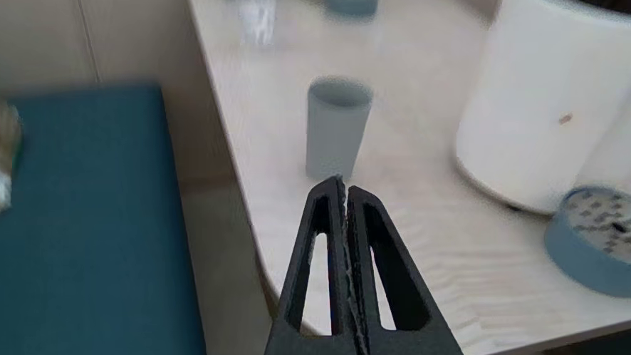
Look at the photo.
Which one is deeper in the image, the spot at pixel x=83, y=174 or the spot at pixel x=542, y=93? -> The spot at pixel x=83, y=174.
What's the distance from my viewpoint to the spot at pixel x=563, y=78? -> 47.9 cm.
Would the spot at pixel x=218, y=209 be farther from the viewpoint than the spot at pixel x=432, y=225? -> Yes.
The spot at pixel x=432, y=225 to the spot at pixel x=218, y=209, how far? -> 112.8 cm.
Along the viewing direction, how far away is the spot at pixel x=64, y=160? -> 100.7 cm.
